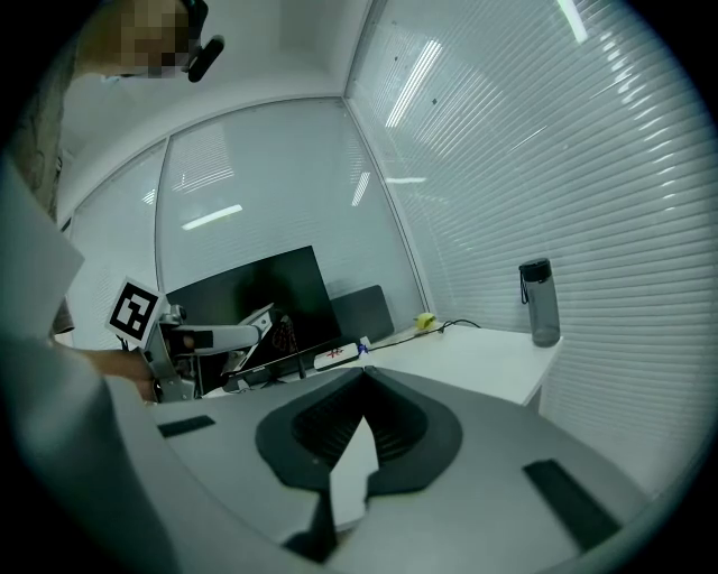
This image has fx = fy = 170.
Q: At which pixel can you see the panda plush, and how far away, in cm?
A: No panda plush in this image
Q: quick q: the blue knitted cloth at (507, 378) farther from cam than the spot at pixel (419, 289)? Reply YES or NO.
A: No blue knitted cloth in view
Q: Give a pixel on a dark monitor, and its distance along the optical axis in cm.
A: (252, 295), 52 cm
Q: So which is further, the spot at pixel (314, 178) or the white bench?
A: The spot at pixel (314, 178)
